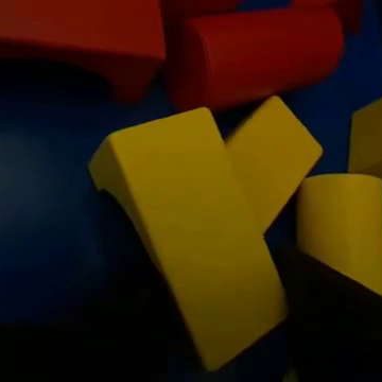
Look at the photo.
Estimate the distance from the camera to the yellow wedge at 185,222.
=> Depth: 8.5 cm.
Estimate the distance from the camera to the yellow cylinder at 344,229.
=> Depth: 11.2 cm.
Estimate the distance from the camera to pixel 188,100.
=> Depth: 11.5 cm.
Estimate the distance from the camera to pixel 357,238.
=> Depth: 11.1 cm.
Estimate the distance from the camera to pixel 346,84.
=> Depth: 16.6 cm.
